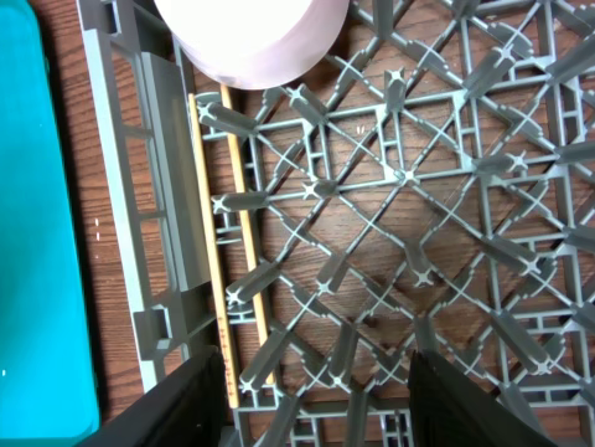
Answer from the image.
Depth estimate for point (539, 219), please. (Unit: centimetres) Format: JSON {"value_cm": 27}
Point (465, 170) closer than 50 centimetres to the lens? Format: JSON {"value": true}
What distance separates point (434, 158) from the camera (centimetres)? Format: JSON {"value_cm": 28}
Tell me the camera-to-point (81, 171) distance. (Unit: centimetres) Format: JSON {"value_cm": 35}
